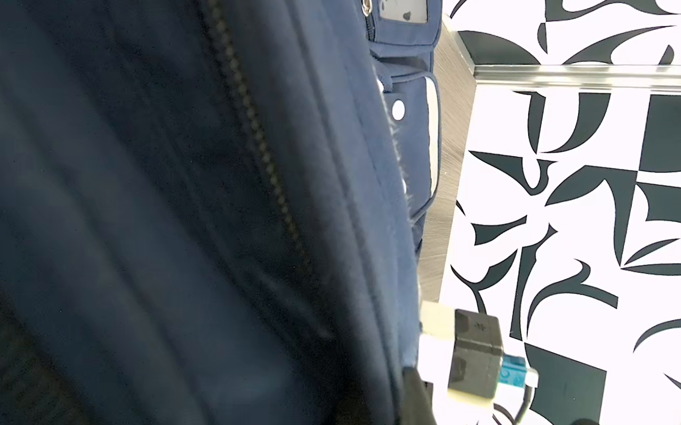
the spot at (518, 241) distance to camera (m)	0.666
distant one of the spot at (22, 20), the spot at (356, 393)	spot at (356, 393)
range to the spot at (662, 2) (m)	0.410
